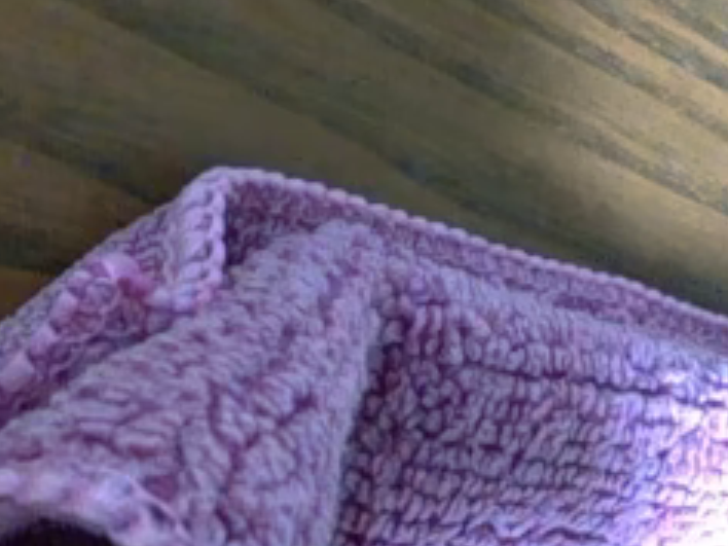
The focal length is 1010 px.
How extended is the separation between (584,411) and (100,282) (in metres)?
0.050

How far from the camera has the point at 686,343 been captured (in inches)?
4.84

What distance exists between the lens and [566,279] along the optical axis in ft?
0.368

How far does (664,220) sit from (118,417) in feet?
0.284

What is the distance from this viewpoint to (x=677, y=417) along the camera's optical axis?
0.355 feet

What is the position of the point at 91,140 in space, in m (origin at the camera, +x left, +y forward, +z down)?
(0.024, 0.085, -0.012)

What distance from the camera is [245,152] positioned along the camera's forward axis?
0.094 metres

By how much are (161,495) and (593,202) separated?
0.252 ft

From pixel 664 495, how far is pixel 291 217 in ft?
0.171

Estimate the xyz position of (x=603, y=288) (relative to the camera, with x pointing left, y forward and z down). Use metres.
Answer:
(-0.026, 0.116, 0.002)

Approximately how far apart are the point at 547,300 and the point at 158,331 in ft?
0.161

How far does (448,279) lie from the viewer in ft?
0.306

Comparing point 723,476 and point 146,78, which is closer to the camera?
point 146,78

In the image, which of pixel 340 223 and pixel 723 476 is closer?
pixel 340 223

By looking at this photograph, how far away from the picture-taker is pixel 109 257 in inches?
3.13

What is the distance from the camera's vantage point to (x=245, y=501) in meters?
0.063

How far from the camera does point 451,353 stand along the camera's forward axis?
0.300 feet

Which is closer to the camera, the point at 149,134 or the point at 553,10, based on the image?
the point at 149,134

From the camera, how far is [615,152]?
122mm

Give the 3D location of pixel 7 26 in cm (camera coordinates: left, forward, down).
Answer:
(2.9, 7.9, -2.0)

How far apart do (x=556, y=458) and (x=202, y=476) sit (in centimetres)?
5.0
